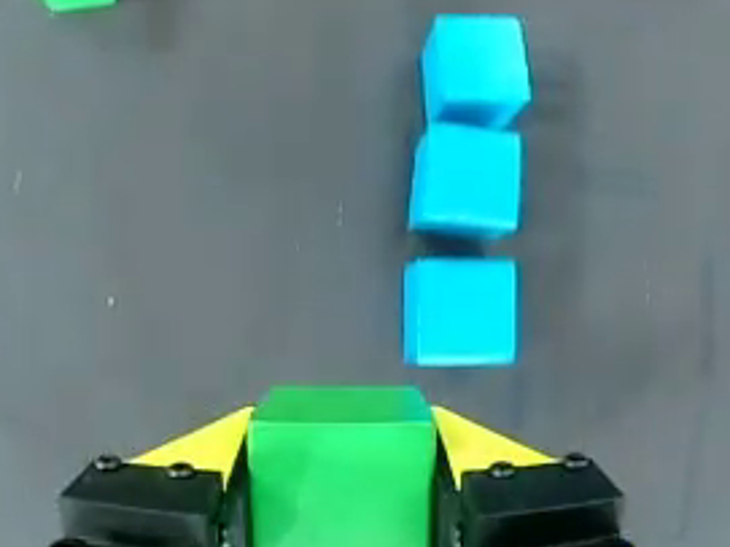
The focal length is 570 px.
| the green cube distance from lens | 7.7 cm. |
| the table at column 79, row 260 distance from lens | 18.7 cm. |
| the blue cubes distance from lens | 17.0 cm. |
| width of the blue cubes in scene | 3.4 cm. |
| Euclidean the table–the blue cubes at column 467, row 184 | 13.7 cm. |
